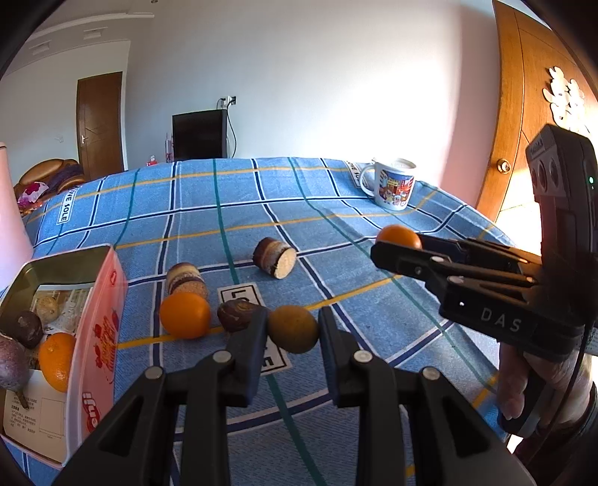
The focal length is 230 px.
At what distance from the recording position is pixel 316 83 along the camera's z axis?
1035 mm

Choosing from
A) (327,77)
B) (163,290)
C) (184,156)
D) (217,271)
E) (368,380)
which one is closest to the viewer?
(368,380)

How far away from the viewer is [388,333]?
0.175 meters

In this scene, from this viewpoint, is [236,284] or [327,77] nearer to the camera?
[236,284]

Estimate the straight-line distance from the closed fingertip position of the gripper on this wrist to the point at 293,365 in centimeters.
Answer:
4.5

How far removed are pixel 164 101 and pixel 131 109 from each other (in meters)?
1.367

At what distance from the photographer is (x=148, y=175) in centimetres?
33.8

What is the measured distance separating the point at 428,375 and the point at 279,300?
15.0 cm

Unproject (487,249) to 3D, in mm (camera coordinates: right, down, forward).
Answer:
(141, -5, 121)

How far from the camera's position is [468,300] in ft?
0.235

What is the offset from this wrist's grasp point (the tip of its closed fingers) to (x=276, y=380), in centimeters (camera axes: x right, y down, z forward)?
(-1.1, 4.8, 0.6)

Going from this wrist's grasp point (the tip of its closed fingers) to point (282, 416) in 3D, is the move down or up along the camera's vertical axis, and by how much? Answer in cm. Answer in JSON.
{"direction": "down", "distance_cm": 6.3}

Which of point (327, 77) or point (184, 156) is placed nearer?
point (327, 77)

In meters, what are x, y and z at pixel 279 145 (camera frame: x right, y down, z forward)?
(-0.086, -0.722, 1.370)

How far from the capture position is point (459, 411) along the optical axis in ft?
0.144

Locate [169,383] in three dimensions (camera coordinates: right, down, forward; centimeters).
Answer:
(-4.4, 4.6, 6.4)

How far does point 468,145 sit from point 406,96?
379 millimetres

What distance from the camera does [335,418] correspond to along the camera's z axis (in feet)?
0.376

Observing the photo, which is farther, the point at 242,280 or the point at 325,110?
the point at 325,110

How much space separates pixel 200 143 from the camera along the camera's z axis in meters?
1.532

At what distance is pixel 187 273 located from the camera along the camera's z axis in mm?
173

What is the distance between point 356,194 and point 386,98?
852mm

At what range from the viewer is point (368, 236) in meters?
0.305

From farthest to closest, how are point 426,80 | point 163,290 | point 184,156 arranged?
1. point 184,156
2. point 426,80
3. point 163,290

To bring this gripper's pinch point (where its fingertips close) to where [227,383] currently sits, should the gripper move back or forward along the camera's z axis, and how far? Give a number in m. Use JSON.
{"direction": "back", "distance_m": 0.063}

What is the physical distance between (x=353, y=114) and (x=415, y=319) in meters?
1.187

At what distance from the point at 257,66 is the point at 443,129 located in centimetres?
123.8
